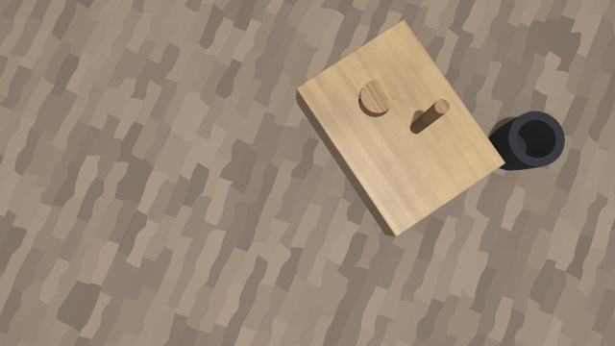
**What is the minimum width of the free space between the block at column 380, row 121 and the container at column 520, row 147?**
0.6 cm

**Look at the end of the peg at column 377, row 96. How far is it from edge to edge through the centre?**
1.9 cm

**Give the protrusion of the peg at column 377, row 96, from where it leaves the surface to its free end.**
1.1 cm

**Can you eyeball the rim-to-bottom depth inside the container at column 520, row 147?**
3.2 cm

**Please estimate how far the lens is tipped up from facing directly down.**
6 degrees

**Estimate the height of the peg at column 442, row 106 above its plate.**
5.0 cm

